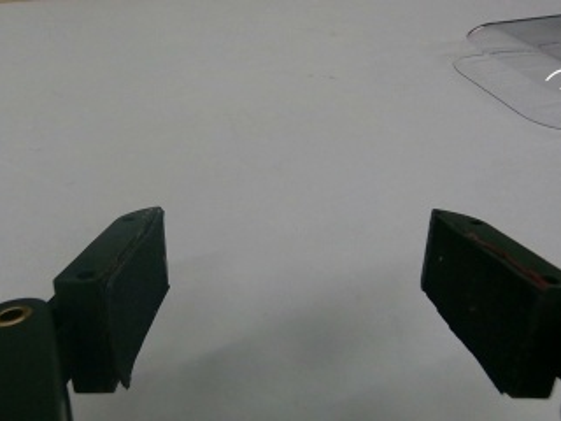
The spot at pixel column 191, row 58 — depth?
Options: 19.3 cm | 32.6 cm
=> 32.6 cm
Distance of the spot at pixel column 99, row 299 from the lens?
Options: 26.6 cm | 16.6 cm | 10.3 cm | 6.4 cm
=> 6.4 cm
distance from camera to the spot at pixel column 72, row 86?
Options: 13.1 cm | 28.0 cm
=> 28.0 cm
What's the camera's distance to the spot at pixel column 512, row 74?
Options: 33.9 cm | 56.0 cm
=> 33.9 cm
What's the range from the camera to the spot at pixel column 404, row 249?
Options: 5.9 cm | 19.6 cm | 3.2 cm | 10.8 cm
=> 19.6 cm
